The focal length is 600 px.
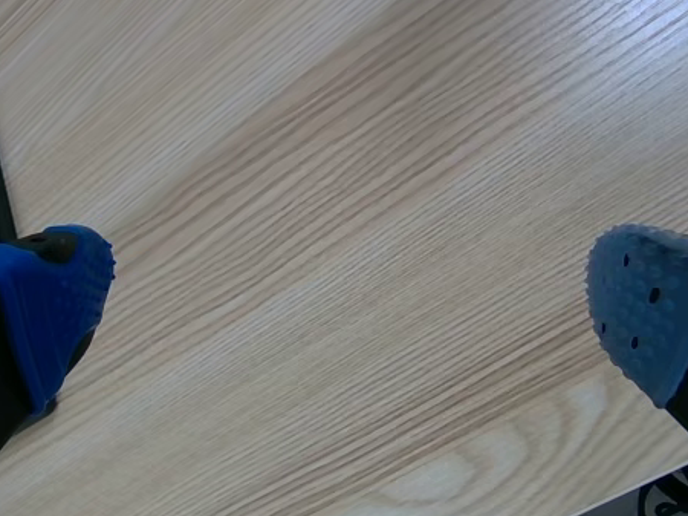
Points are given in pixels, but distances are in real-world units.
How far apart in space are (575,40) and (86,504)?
289mm

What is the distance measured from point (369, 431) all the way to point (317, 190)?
99 millimetres

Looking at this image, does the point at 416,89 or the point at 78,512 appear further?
the point at 78,512

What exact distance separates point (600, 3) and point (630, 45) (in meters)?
0.020

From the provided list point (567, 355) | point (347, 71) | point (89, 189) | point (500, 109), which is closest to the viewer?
point (567, 355)

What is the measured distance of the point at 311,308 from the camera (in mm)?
247

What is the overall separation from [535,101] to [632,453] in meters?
0.123

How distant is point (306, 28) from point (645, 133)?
148mm

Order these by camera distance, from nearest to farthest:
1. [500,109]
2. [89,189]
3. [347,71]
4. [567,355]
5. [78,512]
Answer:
[567,355]
[500,109]
[347,71]
[78,512]
[89,189]

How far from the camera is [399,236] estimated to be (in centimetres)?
23.7

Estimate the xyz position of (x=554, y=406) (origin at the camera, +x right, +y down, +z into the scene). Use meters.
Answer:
(0.070, 0.049, 0.207)

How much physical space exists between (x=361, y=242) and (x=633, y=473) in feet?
0.395

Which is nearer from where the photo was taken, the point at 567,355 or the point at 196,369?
the point at 567,355

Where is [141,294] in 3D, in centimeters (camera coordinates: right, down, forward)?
(-9.7, 1.8, 28.3)

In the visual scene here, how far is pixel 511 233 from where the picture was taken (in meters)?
0.220

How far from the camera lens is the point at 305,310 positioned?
0.248m

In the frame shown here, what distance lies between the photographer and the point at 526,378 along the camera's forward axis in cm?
21.2

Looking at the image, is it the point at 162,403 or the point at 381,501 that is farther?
the point at 162,403

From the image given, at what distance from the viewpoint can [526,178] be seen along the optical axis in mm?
221

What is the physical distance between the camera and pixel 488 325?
21.9 cm

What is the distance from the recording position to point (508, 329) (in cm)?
21.6

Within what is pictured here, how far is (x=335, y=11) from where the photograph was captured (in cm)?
26.4

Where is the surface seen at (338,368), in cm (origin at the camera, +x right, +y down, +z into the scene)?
(-0.2, 4.3, 23.9)
